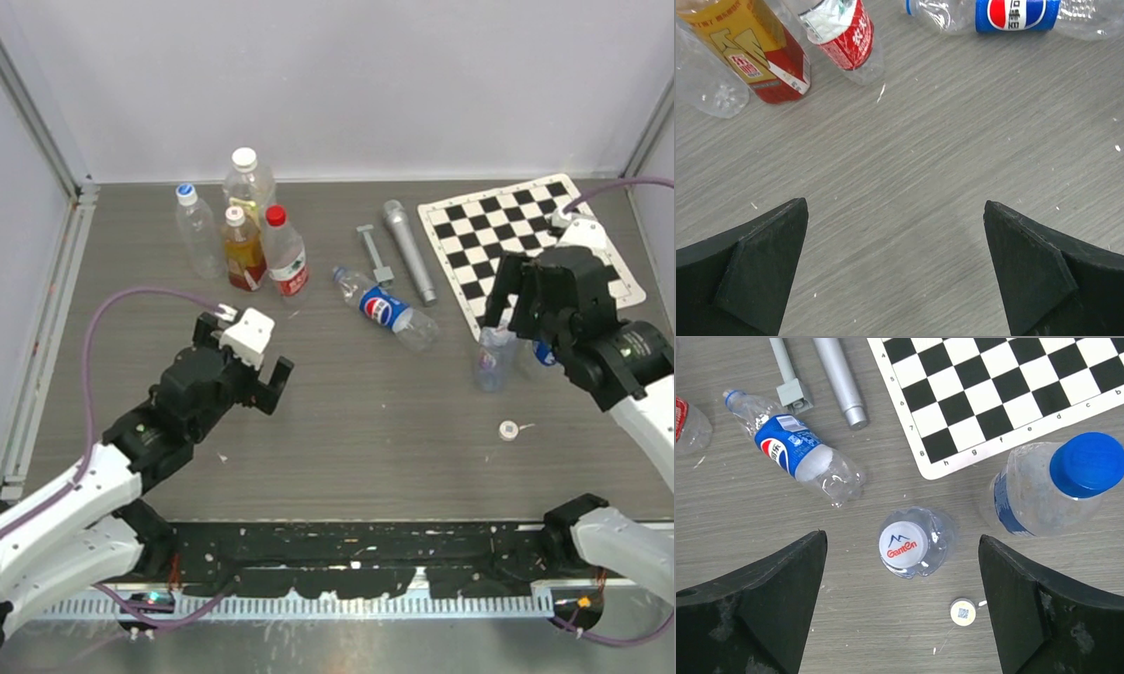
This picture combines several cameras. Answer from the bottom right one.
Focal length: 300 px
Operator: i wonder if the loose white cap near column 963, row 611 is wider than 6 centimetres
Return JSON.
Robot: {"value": false}
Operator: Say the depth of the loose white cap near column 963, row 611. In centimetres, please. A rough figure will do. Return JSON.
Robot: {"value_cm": 35}
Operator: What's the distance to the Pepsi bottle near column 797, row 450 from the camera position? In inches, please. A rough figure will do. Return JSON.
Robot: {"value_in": 14}
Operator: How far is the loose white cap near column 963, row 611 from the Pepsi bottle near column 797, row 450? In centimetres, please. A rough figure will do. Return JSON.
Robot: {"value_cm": 27}
